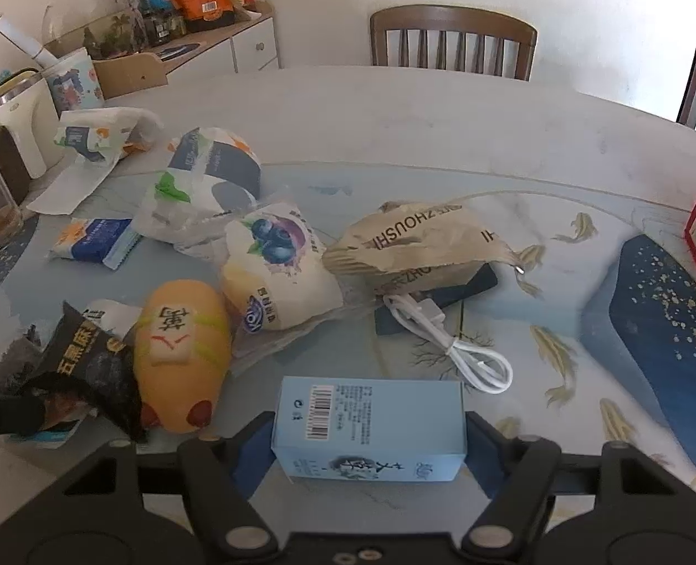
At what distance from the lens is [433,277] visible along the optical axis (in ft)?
0.632

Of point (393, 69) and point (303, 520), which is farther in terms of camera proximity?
point (393, 69)

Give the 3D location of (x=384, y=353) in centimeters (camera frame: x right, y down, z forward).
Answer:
(1.9, 3.6, 21.0)

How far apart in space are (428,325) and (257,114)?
0.365m

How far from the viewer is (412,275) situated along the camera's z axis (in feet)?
0.630

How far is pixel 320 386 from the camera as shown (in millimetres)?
139

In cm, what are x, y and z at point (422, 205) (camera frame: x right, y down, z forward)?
(3.5, -3.7, 19.5)

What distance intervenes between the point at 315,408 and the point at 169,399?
6.9 cm

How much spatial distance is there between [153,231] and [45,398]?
0.466ft

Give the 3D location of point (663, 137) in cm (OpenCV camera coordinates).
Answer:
(41.9, -21.2, 41.6)

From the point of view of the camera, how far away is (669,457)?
14.9 cm

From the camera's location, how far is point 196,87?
58.0 cm

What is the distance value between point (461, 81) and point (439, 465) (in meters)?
0.524

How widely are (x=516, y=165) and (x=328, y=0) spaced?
39.45 inches

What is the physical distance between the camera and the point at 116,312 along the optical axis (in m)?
0.228

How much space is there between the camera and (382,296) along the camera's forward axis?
231mm

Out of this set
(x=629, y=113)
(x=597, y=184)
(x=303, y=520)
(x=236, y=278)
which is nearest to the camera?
(x=303, y=520)

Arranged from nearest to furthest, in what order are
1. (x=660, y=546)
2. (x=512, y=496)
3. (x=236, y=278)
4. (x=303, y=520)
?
(x=660, y=546) < (x=512, y=496) < (x=303, y=520) < (x=236, y=278)

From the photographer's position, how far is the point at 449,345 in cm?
19.5

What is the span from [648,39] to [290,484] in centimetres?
140.9

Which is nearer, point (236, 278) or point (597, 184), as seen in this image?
point (236, 278)

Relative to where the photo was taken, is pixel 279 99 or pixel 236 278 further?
pixel 279 99

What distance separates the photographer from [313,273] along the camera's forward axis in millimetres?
208
